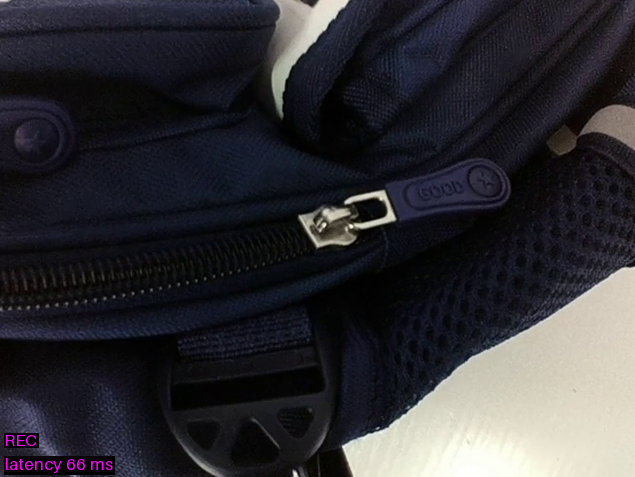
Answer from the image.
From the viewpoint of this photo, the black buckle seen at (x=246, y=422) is 6.8 cm away.
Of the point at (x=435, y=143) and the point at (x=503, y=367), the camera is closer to the point at (x=435, y=143).
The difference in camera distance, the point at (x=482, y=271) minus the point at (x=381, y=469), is -7.2 cm.
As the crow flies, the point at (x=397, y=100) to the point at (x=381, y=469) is 15.5 cm.
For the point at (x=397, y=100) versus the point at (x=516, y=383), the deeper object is the point at (x=516, y=383).
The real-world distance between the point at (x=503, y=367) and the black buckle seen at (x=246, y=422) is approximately 11.5 cm.
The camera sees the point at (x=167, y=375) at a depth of 7.2 cm.
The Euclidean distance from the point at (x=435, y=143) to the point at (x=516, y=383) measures 10.4 cm.
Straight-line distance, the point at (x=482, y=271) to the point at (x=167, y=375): 7.3 cm.
